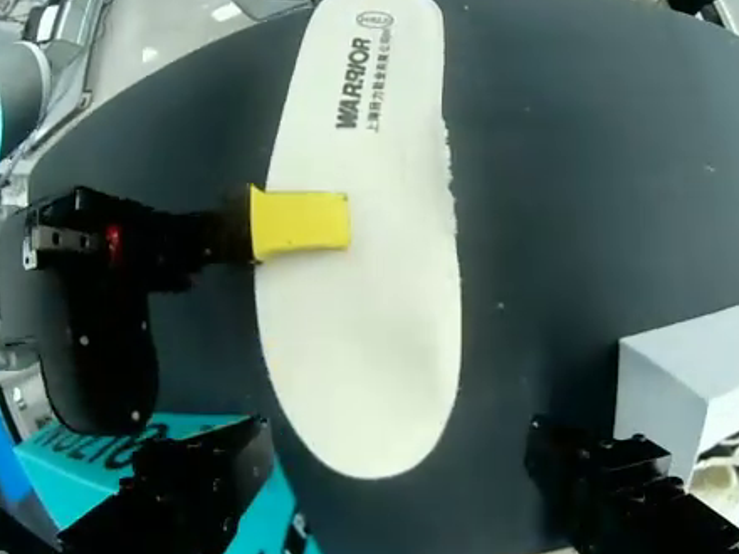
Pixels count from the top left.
### What's the camera depth reading for the surface at (464, 104), in inches? A rough figure will do.
About 11 inches

### Where along the depth axis is the surface at (476, 294), counting from the camera, in inches? A rough figure will do.
About 12 inches

### Distance, the surface at (464, 104) to the surface at (476, 294), in inches? A rough figure will do.
About 7 inches

### How far is the surface at (516, 397) away from the surface at (434, 277), in inches? A rough figure will do.
About 9 inches

### Camera-to-surface at (434, 277) range, in inches? A rough figure will do.
About 6 inches

